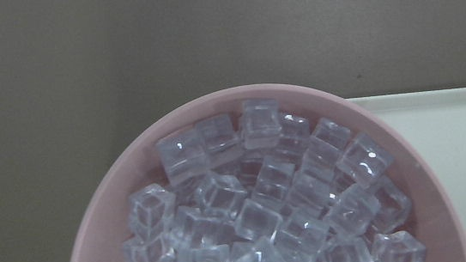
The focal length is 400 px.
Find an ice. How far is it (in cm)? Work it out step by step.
Location: (363, 160)
Edge pixels: (347, 147), (380, 174)
Apparent size = √((380 − 347)² + (174 − 147)²) = 43 px
True size ≈ 2.4 cm
Depth = focal length × true size ÷ apparent size = 400 × 2.4 ÷ 43 = 22.3 cm
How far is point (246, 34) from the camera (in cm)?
34.1
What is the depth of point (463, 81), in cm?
31.9
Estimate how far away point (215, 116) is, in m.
0.237
